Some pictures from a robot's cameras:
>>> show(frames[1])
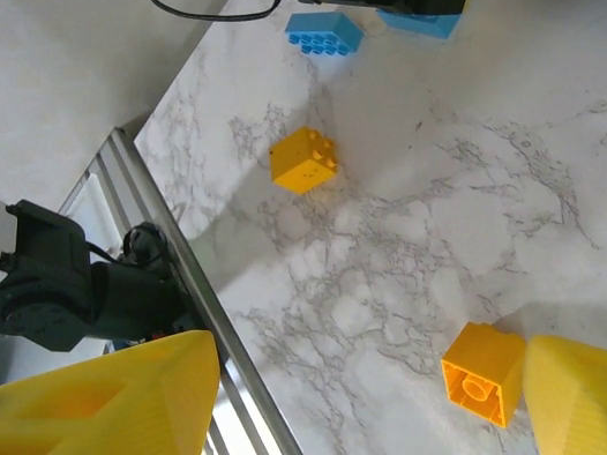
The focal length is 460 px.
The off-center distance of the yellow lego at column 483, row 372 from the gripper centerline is 0.052 m right.
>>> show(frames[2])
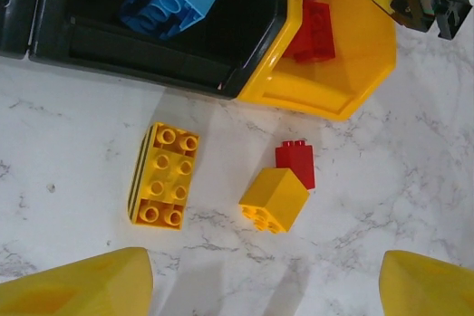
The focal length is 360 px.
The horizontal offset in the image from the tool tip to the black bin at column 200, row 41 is 0.049 m left.
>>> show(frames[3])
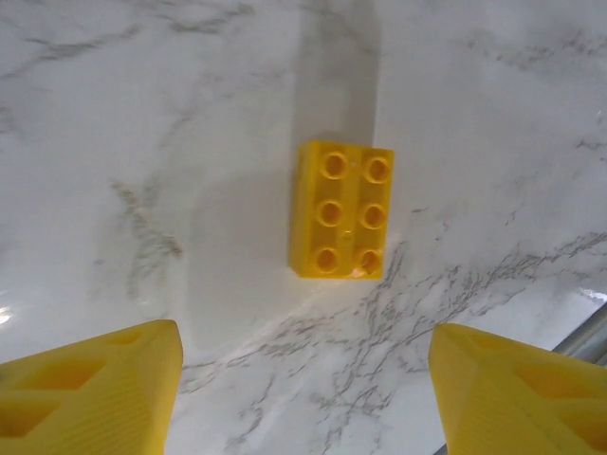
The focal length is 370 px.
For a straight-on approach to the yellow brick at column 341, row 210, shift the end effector 0.012 m right and 0.015 m up.
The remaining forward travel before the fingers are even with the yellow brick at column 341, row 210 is 0.045 m.
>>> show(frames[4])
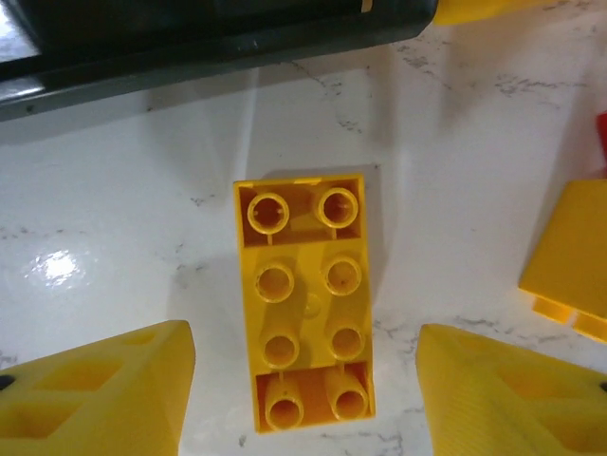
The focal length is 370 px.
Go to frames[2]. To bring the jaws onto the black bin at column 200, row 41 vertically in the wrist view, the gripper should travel 0.019 m up.
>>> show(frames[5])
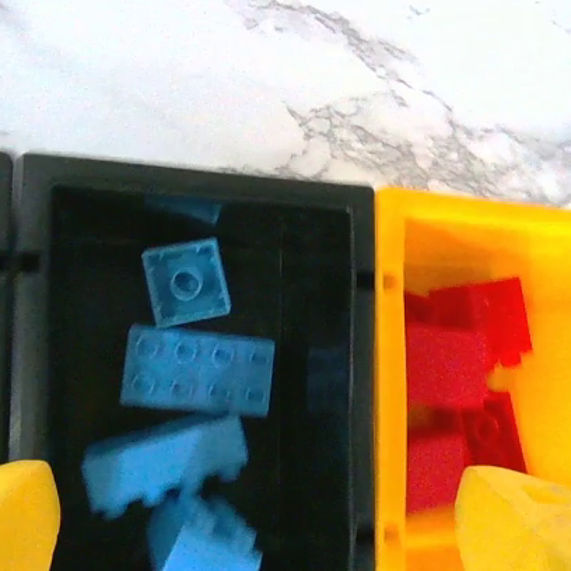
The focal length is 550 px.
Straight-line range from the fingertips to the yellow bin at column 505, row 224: 0.166 m.
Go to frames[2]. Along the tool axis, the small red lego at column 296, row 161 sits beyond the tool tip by 0.187 m.
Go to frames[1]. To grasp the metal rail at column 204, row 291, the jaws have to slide left.
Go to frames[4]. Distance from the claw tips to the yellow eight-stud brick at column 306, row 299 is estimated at 0.013 m.
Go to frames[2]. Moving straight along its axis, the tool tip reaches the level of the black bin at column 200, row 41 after 0.195 m.
